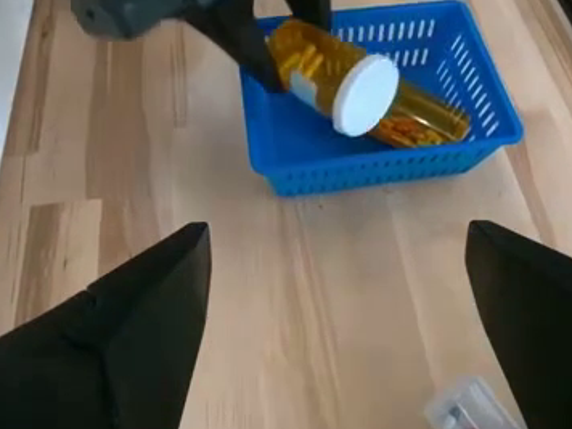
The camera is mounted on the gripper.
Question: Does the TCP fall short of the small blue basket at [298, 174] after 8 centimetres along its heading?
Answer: Yes

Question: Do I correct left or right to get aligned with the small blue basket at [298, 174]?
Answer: Left

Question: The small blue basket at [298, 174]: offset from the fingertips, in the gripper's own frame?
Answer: Left 1.2 centimetres, down 5.9 centimetres, forward 17.7 centimetres

